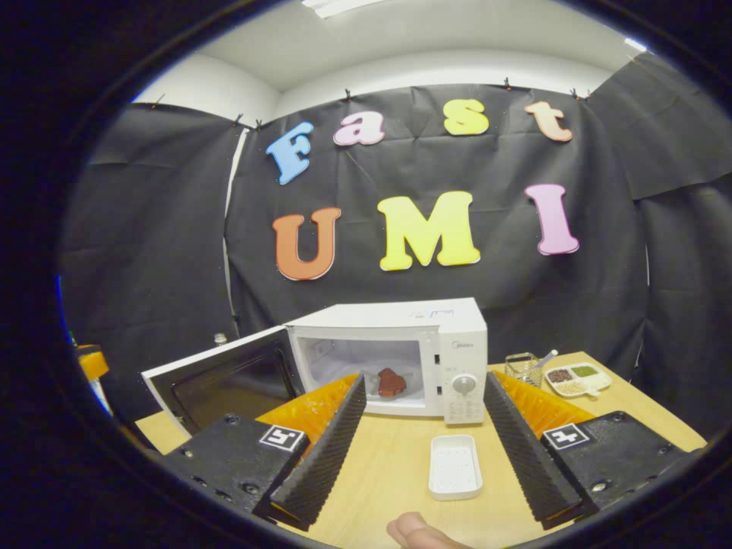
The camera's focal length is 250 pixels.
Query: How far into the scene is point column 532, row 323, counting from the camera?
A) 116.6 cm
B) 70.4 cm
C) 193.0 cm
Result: B)
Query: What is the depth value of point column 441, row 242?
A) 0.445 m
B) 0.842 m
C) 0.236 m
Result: B)
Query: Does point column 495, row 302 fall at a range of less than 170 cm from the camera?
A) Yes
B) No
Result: A)
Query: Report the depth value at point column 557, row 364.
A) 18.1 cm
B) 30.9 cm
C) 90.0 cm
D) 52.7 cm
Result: D)
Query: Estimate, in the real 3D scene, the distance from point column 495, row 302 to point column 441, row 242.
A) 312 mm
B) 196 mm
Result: A)
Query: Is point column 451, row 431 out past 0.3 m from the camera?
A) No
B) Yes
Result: B)
